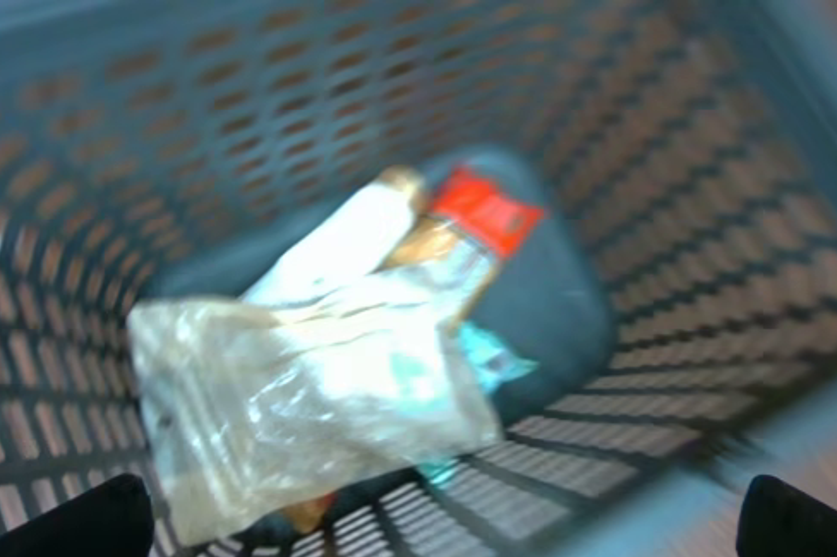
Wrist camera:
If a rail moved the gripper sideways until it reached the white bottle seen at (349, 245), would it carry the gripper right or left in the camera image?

Left.

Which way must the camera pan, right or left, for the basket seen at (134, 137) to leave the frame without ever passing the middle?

Right.

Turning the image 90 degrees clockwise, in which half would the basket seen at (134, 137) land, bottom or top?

Top.

